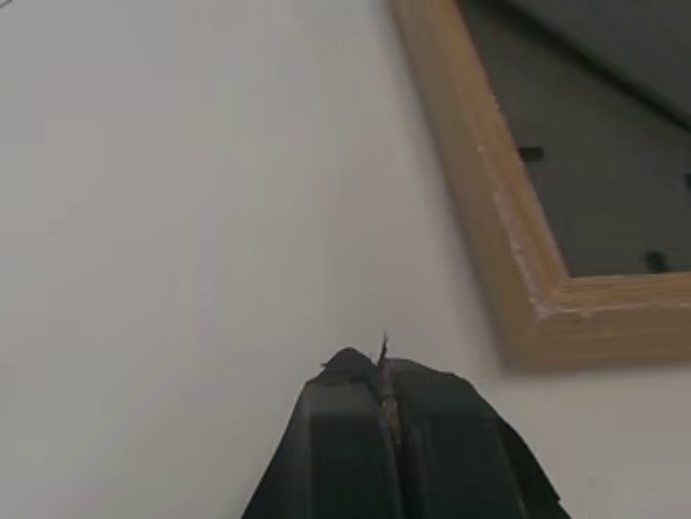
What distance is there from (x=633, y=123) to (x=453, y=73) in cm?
4.4

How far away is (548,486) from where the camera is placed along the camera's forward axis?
0.235 feet

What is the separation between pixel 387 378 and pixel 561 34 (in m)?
0.154

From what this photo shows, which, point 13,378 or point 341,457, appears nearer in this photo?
point 341,457

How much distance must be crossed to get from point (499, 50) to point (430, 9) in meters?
0.023

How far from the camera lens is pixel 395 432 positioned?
2.97 inches

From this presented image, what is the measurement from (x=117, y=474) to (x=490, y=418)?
8.9 cm

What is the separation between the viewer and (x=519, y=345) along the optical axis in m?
0.161

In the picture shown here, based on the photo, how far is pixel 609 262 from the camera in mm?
164

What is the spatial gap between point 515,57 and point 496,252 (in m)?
0.062

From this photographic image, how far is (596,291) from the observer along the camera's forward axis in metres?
0.158

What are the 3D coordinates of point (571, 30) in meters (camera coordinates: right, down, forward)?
(0.057, -0.058, 0.212)

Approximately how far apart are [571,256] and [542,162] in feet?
0.090

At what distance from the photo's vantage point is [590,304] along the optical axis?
156 mm

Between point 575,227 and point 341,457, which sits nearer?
point 341,457

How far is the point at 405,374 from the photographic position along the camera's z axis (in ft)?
0.277

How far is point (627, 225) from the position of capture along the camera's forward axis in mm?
172

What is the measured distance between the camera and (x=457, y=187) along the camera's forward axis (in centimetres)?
19.5

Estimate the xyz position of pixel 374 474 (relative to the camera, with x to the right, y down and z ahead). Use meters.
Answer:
(0.002, 0.018, 0.068)

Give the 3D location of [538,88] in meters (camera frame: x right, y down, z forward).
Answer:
(0.046, -0.041, 0.201)
